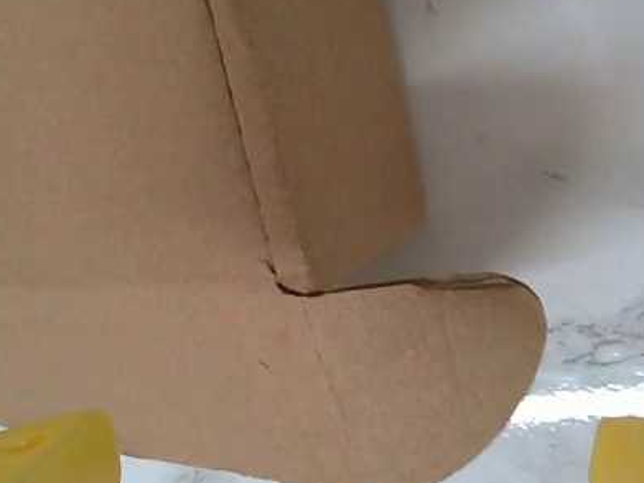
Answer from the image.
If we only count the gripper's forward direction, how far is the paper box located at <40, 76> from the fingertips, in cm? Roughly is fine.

Looks like 7 centimeters.

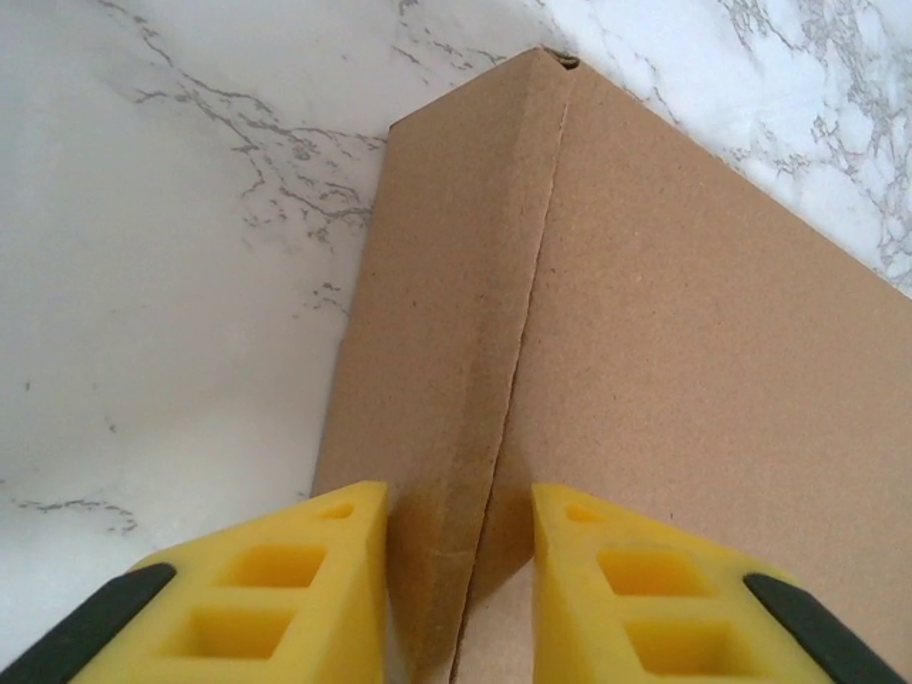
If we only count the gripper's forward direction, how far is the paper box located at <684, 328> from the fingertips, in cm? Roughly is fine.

Looks like 4 centimeters.

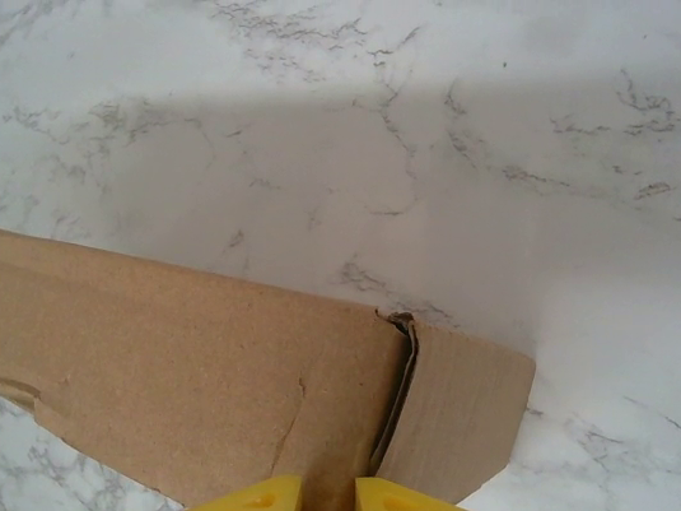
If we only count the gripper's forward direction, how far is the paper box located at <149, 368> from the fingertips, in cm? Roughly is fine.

Looks like 3 centimeters.

